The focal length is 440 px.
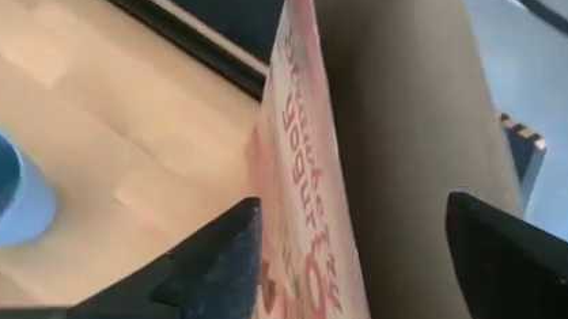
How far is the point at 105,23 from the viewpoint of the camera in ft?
1.399

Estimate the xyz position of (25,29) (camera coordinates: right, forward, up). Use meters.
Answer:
(-0.239, 0.415, 0.121)

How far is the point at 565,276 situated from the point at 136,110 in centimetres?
39.1

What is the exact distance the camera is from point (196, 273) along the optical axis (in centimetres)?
6.8

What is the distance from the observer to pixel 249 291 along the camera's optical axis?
0.092 m

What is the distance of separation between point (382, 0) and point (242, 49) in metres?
0.242

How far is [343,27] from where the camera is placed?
239 millimetres

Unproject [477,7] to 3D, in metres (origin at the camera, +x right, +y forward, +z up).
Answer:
(0.708, 1.557, 0.556)

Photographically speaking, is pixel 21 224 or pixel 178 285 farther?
pixel 21 224

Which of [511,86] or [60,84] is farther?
[511,86]

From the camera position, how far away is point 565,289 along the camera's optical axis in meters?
0.061

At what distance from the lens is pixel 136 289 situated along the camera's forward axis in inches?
2.51

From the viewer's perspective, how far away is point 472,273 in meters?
0.090

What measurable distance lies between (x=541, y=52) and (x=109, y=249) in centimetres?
165.5

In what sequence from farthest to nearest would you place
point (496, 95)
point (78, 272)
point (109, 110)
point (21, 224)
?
point (496, 95), point (109, 110), point (78, 272), point (21, 224)

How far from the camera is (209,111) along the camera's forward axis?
0.415 meters

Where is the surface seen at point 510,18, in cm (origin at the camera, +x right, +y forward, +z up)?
(83.3, 156.4, 52.0)

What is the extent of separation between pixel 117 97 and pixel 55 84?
5.5 cm

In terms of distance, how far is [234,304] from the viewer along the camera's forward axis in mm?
81

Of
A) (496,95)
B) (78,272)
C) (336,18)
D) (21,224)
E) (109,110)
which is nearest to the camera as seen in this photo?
(336,18)

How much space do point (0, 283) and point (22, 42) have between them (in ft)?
0.695

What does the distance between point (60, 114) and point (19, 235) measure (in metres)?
0.117

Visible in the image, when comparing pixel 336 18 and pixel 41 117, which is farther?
pixel 41 117
